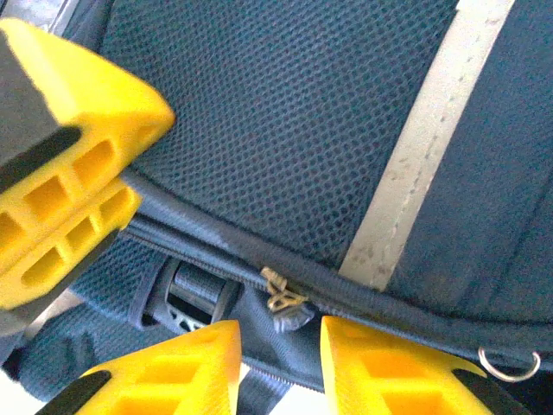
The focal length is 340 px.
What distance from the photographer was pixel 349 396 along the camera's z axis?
62 mm

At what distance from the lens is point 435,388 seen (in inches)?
2.31

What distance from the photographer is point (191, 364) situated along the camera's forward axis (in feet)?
0.233

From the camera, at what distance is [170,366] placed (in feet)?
0.236

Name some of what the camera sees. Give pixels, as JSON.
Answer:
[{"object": "strap buckle", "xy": [194, 298]}, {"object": "metal ring", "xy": [510, 363]}]

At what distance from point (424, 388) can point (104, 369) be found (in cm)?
6.0

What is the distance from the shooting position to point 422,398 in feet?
0.194

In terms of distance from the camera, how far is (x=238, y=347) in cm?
9.0

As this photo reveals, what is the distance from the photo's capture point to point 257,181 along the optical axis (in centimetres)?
9.1

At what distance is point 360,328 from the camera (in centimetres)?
8.3

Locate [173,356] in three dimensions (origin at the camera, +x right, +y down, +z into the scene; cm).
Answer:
(-2.2, 3.2, 7.2)

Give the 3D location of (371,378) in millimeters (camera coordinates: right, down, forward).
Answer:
(17, 32, 62)

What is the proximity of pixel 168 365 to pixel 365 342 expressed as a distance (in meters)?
0.043
